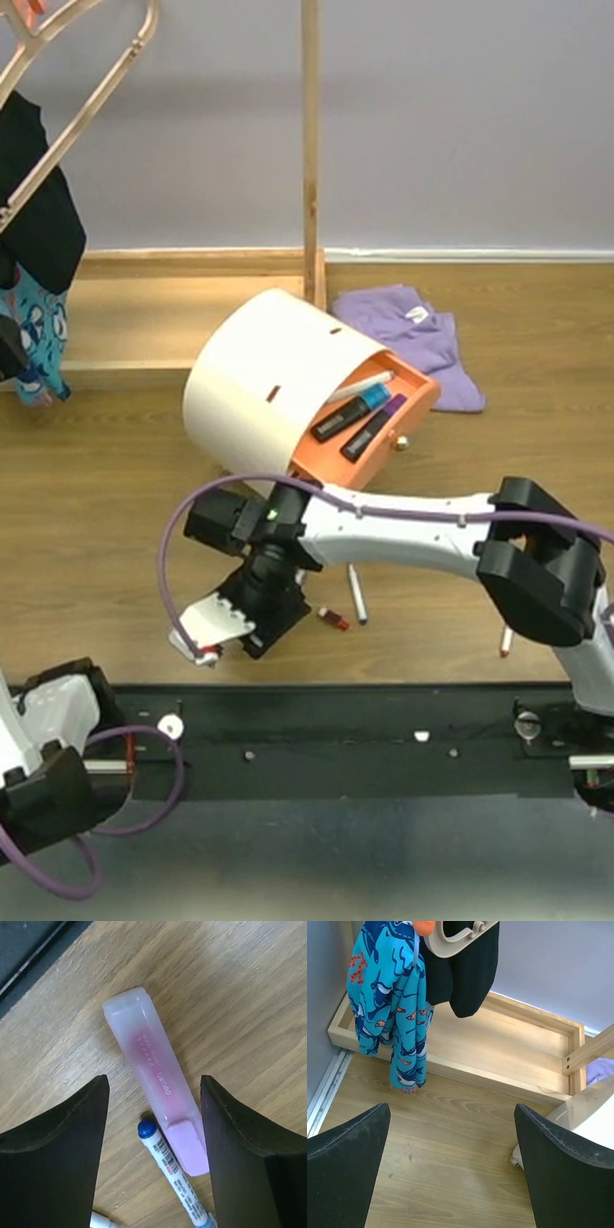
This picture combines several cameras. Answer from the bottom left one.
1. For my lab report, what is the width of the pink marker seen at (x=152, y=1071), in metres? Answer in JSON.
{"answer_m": 0.022}
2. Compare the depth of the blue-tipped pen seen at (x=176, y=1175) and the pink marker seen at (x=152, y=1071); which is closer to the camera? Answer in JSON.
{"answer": "pink marker"}
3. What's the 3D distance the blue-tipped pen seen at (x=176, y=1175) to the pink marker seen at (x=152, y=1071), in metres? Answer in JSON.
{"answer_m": 0.079}
